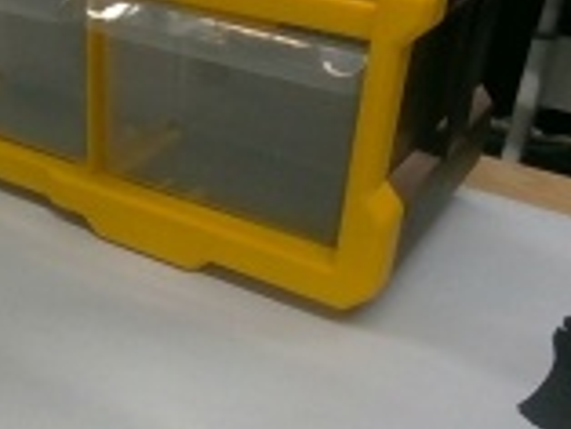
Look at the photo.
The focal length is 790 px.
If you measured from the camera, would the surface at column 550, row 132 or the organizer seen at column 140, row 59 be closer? The organizer seen at column 140, row 59
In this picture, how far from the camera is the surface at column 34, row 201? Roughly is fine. 367 mm
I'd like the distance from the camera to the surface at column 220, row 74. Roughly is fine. 303 mm
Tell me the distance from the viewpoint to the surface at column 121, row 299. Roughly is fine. 306 mm
